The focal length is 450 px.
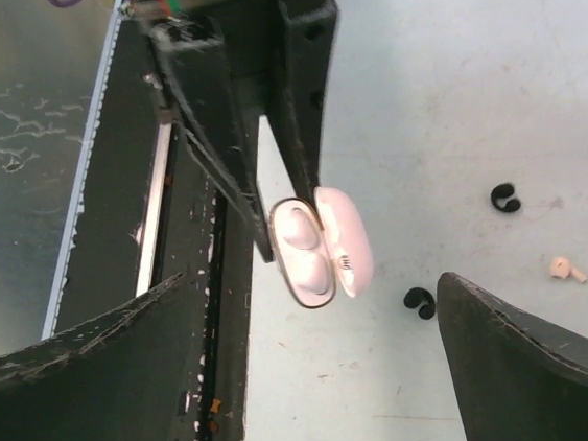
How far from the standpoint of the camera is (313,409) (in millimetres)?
329

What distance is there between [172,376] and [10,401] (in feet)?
0.225

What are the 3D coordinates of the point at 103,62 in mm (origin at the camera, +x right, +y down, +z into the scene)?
(-193, -161, 469)

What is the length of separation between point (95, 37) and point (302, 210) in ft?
1.294

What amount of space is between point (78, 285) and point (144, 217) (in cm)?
7.6

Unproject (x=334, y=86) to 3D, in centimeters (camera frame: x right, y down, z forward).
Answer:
(4.1, -13.2, 44.6)

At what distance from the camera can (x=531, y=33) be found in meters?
0.463

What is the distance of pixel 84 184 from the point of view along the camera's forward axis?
1.349ft

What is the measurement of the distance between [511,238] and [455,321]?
0.283 metres

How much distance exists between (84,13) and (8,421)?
1.764 ft

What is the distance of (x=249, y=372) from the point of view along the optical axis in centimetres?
34.2

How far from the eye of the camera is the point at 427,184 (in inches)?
15.65

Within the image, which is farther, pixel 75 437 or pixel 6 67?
pixel 6 67

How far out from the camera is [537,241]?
14.62 inches

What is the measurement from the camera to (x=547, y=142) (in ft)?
1.343

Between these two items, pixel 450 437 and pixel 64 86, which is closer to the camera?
pixel 450 437

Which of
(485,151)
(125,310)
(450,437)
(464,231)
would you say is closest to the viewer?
(125,310)

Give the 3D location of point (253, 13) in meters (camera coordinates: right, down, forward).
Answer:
(-0.015, -0.077, 0.170)

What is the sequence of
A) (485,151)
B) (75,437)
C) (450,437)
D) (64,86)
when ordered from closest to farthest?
(75,437), (450,437), (485,151), (64,86)

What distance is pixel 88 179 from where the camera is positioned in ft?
1.355

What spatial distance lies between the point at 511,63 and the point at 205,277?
36.7 centimetres

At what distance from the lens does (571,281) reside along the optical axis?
0.356m

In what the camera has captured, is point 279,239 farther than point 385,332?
No
